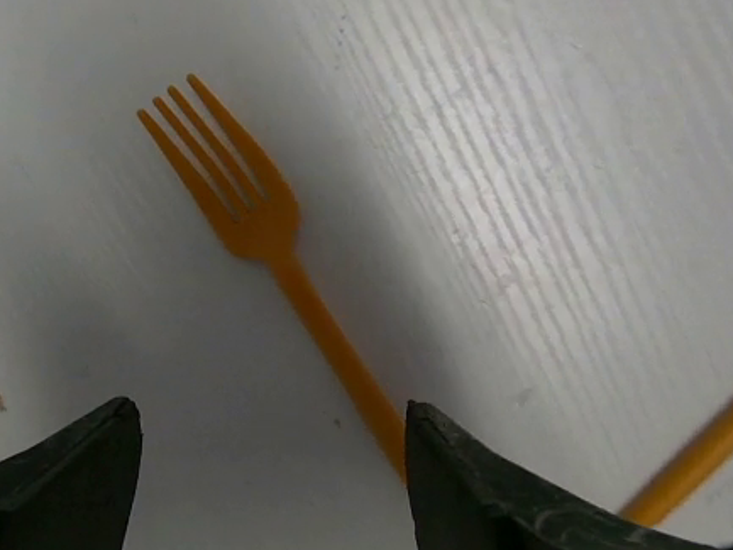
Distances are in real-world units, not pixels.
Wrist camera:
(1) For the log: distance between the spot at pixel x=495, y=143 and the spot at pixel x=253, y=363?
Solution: about 8.6 centimetres
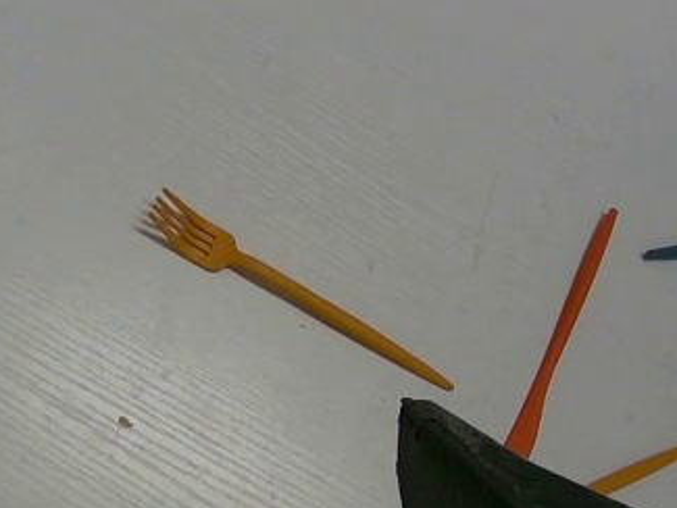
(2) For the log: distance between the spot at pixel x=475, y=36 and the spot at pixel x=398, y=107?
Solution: about 7.8 centimetres
